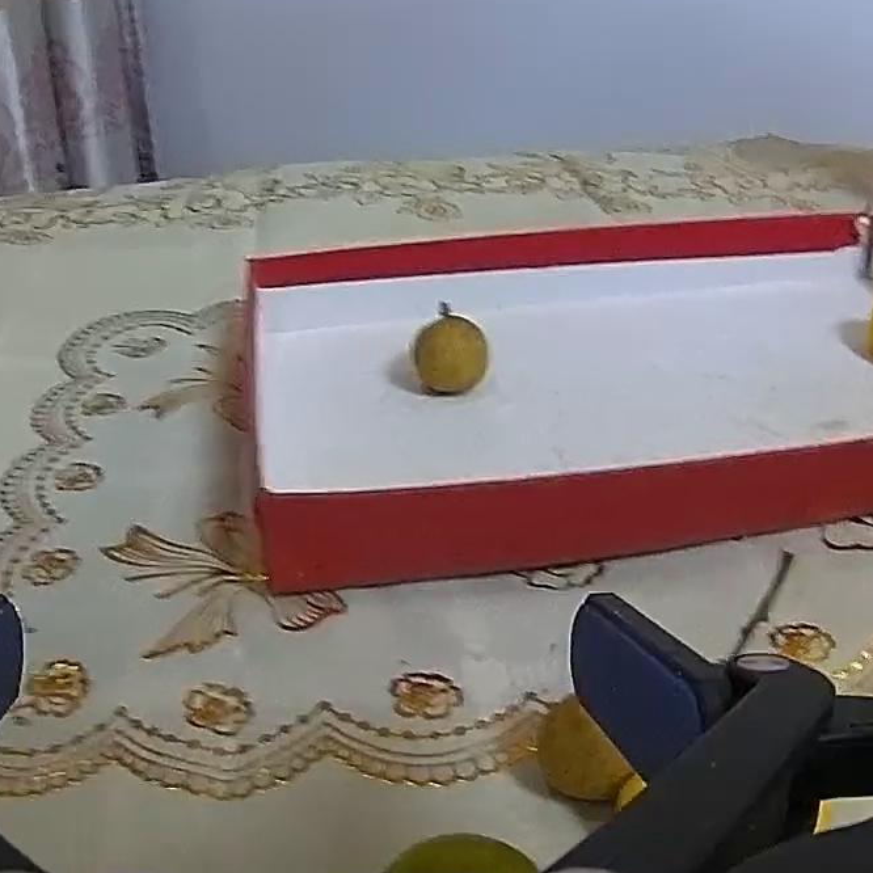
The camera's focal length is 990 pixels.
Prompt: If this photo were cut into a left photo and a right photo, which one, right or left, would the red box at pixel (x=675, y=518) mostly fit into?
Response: right

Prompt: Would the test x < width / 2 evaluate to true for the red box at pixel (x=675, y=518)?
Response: no

